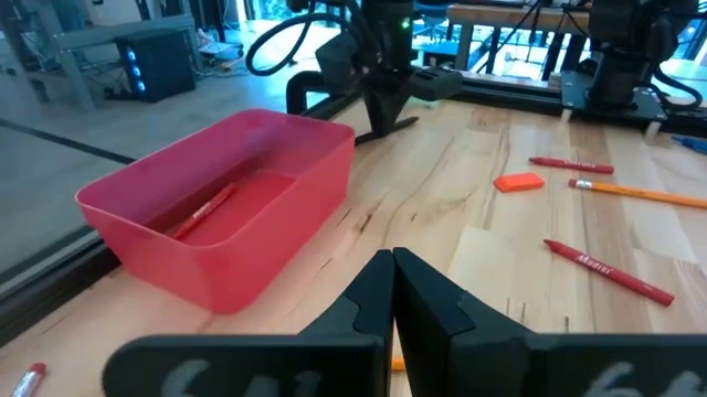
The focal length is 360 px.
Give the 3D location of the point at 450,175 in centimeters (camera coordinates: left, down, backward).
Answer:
(-10.0, -2.8, -38.5)

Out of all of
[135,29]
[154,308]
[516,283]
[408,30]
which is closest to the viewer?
[154,308]

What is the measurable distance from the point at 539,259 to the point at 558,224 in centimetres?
5.8

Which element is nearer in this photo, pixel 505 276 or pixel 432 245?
pixel 505 276

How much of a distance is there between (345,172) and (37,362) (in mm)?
240

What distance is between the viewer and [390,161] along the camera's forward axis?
41.0 centimetres

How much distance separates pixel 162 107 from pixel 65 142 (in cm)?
73.3

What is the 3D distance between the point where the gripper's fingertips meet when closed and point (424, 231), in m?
0.204

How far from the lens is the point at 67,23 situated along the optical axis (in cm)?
253.0

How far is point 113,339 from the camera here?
217mm

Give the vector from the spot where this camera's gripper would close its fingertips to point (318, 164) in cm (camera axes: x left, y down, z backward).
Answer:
(3.9, -4.6, -15.6)

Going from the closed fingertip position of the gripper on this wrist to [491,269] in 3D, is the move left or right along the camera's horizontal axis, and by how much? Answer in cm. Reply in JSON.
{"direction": "right", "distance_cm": 9.1}

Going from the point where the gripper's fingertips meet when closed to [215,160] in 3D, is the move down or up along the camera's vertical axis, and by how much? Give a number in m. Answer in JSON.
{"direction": "up", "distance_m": 0.058}

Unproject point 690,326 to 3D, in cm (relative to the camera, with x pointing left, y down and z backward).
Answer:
(-21.4, 8.0, -22.8)

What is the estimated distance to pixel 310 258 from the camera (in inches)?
10.93

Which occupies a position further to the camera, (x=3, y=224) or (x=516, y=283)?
(x=3, y=224)

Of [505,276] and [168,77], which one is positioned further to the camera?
[168,77]

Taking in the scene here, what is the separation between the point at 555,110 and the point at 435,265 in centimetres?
39.1

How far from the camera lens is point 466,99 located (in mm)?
576

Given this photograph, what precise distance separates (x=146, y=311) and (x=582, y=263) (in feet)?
1.036

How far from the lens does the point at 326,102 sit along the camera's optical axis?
20.54 inches

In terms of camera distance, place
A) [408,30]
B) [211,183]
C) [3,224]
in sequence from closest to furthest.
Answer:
[211,183] < [408,30] < [3,224]

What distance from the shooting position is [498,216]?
0.325 m

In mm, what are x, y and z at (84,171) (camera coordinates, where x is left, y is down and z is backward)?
(1542, -172, -2002)

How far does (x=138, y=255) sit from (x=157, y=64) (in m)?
3.191

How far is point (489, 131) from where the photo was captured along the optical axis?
47.9cm

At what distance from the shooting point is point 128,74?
2.809 meters
